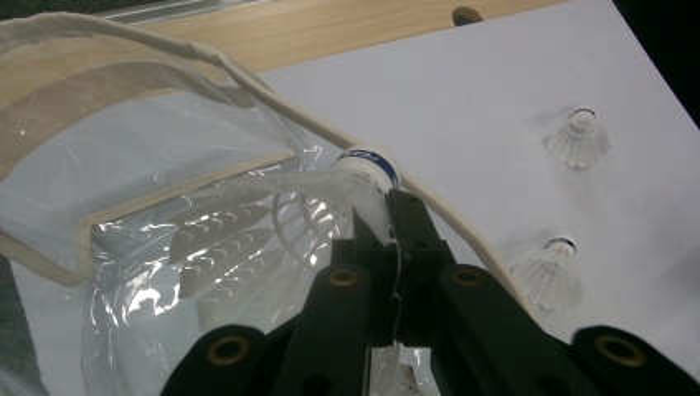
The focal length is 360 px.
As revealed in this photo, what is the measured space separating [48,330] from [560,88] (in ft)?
1.964

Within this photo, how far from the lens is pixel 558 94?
46.5 centimetres

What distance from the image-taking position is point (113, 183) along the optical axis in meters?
0.308

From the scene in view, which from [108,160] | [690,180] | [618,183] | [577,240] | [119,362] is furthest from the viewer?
[690,180]

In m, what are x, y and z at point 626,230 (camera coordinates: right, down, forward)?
(0.335, 0.039, 0.430)

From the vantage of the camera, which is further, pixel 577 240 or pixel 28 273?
pixel 577 240

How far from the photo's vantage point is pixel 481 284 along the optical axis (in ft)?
0.227

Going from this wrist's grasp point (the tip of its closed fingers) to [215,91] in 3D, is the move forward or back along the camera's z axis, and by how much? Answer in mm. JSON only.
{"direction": "forward", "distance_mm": 92}

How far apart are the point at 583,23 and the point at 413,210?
0.580 m

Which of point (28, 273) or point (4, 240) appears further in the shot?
point (28, 273)

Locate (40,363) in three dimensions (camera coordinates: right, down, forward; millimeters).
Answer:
(-233, 125, 267)

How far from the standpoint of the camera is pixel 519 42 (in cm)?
47.3

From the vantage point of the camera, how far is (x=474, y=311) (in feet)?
0.201

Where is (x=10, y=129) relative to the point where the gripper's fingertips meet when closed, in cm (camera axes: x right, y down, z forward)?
(-19.2, -4.4, 7.7)

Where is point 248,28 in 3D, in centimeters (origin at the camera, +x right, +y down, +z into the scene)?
(-11.4, -19.0, 40.0)

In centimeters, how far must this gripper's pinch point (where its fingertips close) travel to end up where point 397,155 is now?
27.7

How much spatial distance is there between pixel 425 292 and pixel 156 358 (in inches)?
11.33

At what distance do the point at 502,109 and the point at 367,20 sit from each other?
0.662ft

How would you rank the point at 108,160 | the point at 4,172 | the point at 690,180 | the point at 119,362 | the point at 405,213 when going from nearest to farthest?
the point at 405,213
the point at 4,172
the point at 119,362
the point at 108,160
the point at 690,180

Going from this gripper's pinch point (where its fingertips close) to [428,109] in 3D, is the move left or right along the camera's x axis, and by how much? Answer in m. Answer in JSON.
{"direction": "right", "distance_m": 0.079}

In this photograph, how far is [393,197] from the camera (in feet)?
0.390

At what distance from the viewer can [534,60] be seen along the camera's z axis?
47.1 cm

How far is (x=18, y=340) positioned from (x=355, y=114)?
1.121 ft

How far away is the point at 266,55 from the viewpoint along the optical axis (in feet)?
1.297

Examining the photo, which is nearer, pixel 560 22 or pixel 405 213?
pixel 405 213

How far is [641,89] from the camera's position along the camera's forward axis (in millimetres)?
505

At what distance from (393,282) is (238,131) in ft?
0.982
